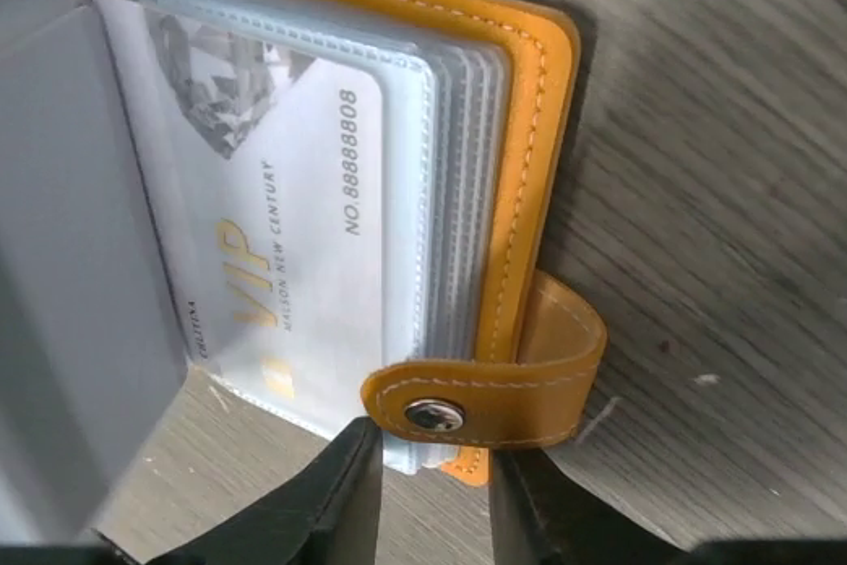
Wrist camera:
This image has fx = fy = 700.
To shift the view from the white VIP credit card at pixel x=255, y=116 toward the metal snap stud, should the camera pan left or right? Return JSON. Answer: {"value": "right"}
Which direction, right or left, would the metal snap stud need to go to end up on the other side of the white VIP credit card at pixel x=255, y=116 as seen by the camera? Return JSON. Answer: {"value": "left"}
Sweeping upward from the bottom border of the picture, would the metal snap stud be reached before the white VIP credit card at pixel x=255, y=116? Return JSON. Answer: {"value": "yes"}
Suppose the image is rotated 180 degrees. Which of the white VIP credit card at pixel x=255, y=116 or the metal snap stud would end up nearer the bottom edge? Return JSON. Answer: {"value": "the white VIP credit card"}
